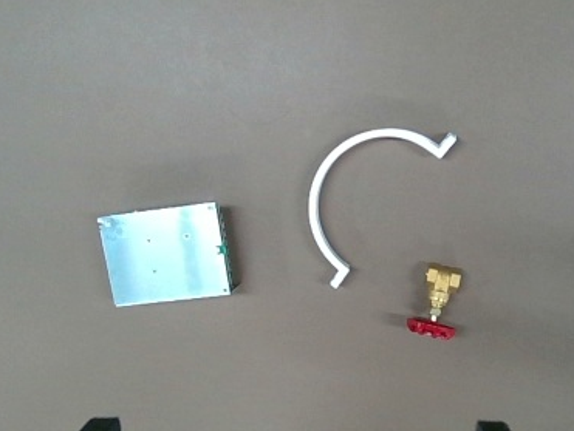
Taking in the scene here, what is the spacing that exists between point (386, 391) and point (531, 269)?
0.21 metres

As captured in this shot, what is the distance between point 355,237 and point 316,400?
0.19 m

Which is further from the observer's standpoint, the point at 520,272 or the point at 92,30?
the point at 92,30

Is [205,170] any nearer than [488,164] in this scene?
No

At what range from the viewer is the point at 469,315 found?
24.77 inches

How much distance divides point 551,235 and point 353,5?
312 millimetres

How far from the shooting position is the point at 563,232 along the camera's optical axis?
0.60 m

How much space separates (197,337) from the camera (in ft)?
2.25

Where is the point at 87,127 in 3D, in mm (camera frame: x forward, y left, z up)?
(673, 216, 96)

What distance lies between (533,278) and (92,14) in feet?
1.78

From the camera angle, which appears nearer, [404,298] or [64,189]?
[404,298]

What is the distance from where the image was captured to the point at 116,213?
2.238 feet

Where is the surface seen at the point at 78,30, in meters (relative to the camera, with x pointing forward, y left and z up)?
(0.660, 0.221, 0.197)

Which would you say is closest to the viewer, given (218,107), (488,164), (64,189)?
(488,164)

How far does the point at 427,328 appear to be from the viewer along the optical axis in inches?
23.84

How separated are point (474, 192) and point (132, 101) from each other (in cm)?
37.6

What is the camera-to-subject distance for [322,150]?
632mm

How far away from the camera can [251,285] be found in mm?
666

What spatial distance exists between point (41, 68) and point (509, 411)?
0.63m

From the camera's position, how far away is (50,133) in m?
0.68

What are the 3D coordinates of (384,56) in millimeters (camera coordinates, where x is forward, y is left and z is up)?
(608, -100, 162)

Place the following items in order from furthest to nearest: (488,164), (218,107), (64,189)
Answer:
(64,189)
(218,107)
(488,164)

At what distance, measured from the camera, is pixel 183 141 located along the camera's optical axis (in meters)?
0.66
